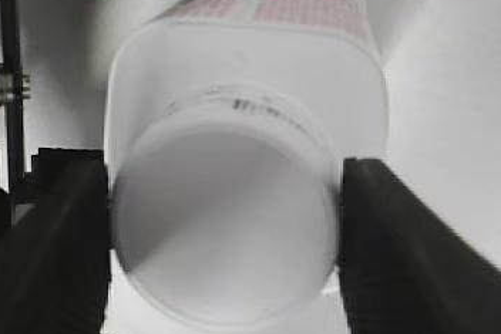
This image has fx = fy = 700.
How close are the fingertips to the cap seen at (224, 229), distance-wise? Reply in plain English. Distance from the fingertips to the cap seen at (224, 229): 0.3 inches.
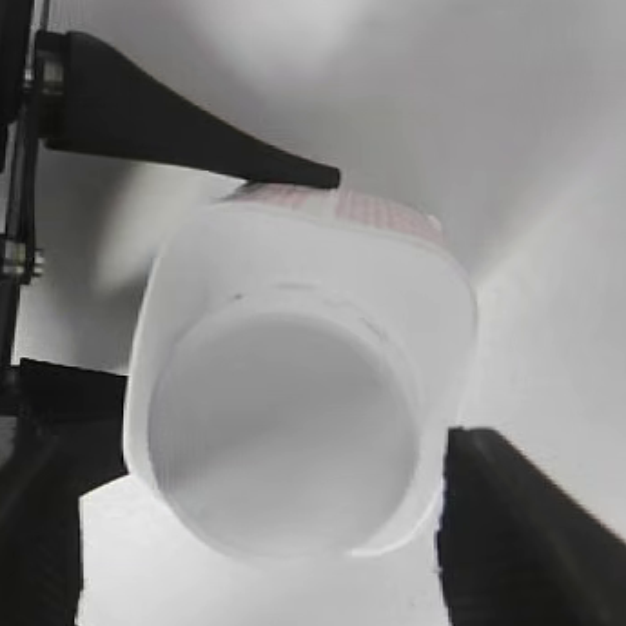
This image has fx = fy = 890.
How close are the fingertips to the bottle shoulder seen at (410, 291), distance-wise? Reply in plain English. Distance from the fingertips to the bottle shoulder seen at (410, 291): 1.7 inches.
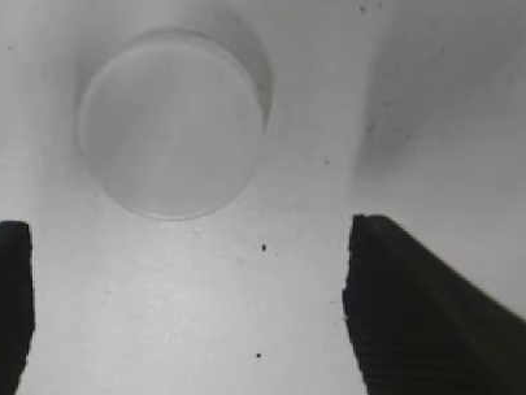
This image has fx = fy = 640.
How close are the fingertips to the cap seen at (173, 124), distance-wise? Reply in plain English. Distance from the fingertips to the cap seen at (173, 124): 1.3 inches.
